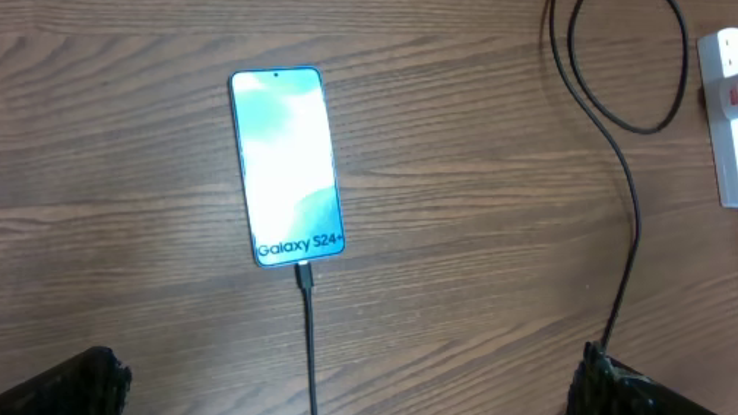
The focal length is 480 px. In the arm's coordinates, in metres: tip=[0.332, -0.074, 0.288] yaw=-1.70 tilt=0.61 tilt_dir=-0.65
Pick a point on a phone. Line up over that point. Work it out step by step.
Phone: at (279, 98)
Where the gripper would land: (226, 272)
Offset right in the image: about 0.038 m
Offset up in the image: about 0.140 m
Image right, in the arm's axes = (cos(yaw), sin(yaw)) = (cos(-1.70), sin(-1.70)) = (-0.129, -0.992)
Image up, in the arm's axes = (-sin(yaw), cos(yaw)) = (0.992, -0.129)
Move = offset right * image right + offset up * image up = 0.038 * (-0.129, -0.992) + 0.140 * (0.992, -0.129) = (0.134, -0.056) m
Goal = tip + move = (0.332, -0.074) + (0.134, -0.056) = (0.466, -0.130) m
Length of the move = sqrt(0.134^2 + (-0.056)^2) = 0.145 m
Lined up before the move (within 0.02 m)? 0.145 >= 0.02, so no
